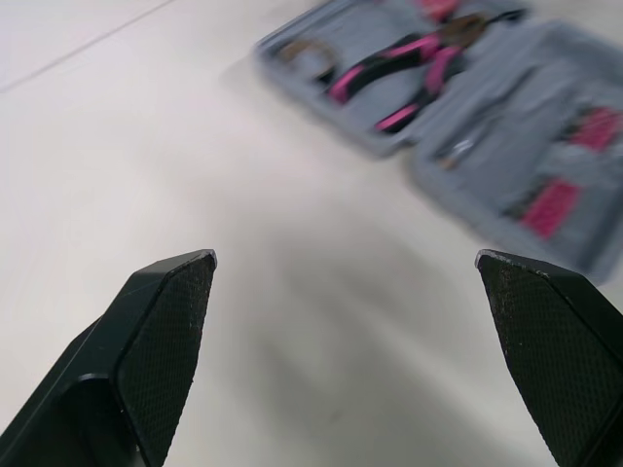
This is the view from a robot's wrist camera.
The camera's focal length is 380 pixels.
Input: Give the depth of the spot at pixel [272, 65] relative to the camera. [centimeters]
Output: 25.1 centimeters
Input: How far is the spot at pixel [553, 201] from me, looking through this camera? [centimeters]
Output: 21.4 centimeters
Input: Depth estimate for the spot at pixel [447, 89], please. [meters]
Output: 0.250 meters
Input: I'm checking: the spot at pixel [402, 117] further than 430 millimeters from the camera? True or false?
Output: false
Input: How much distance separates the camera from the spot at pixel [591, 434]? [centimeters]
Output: 6.1 centimeters
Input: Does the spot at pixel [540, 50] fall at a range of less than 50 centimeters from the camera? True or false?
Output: true
